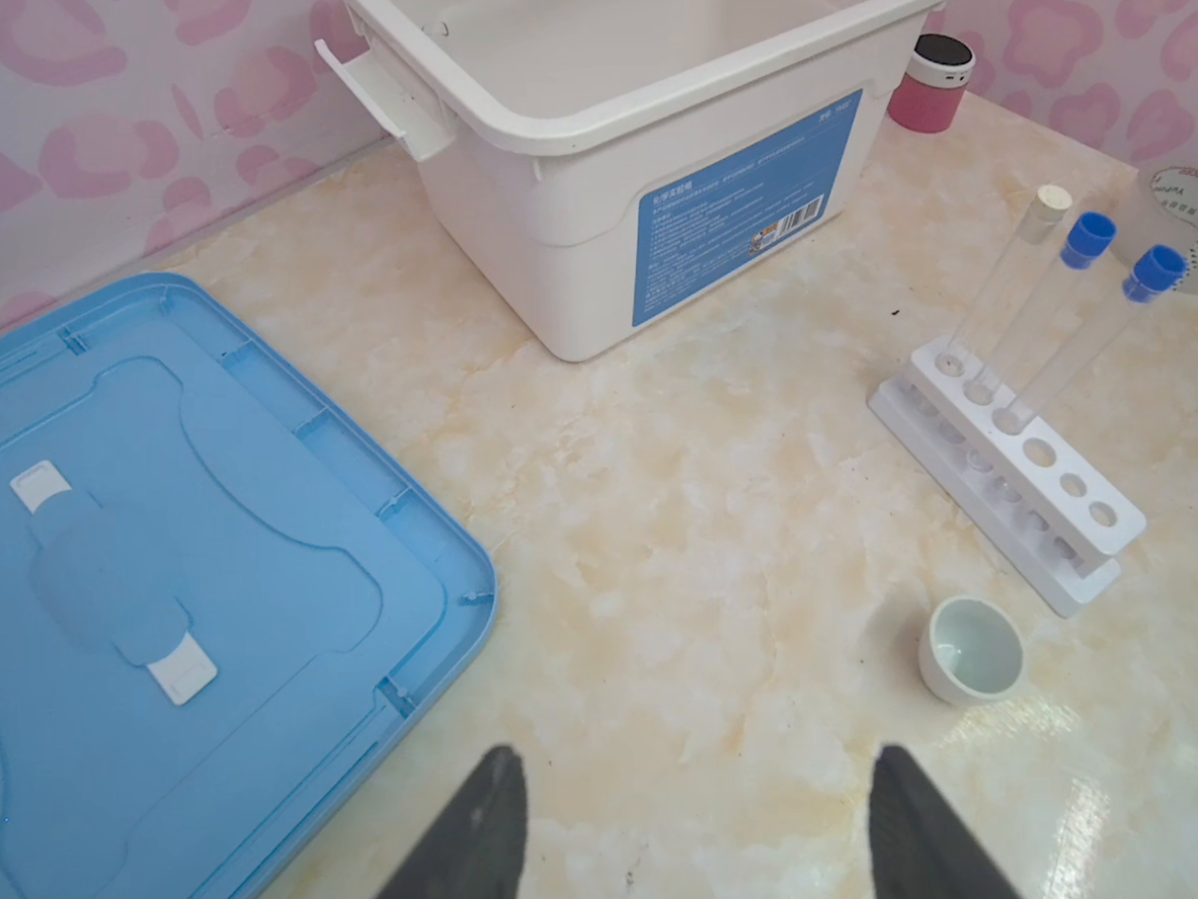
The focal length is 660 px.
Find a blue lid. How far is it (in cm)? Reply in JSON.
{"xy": [126, 605], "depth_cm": 31.5}
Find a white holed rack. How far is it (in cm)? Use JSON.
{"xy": [1048, 510], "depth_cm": 33.8}
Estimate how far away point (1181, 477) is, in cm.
41.2
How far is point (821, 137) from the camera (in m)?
0.419
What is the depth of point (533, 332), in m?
0.433
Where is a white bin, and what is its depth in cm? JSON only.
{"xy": [640, 40], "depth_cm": 53.3}
